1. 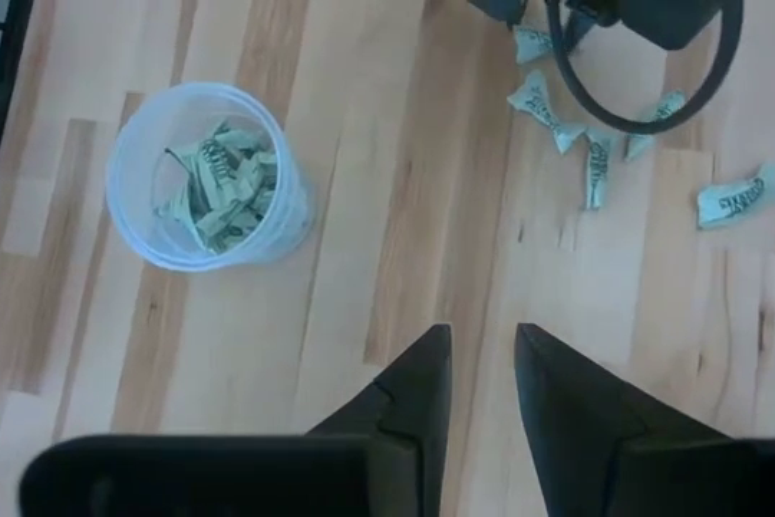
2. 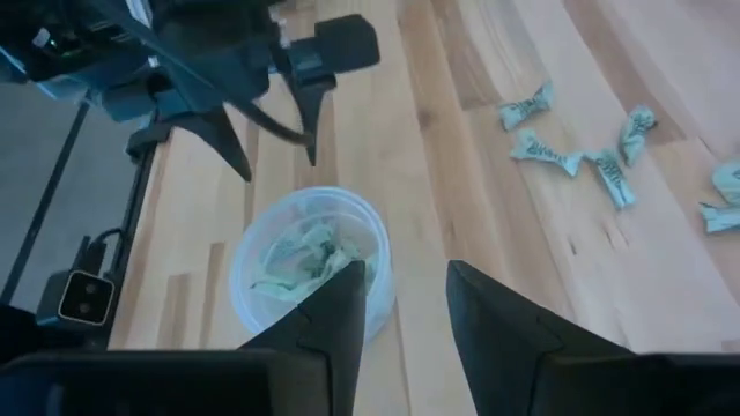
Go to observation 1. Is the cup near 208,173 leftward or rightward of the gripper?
left

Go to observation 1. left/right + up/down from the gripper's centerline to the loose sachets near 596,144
9.5 centimetres to the right and 2.0 centimetres up

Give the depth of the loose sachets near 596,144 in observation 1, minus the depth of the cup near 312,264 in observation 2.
4.4 centimetres

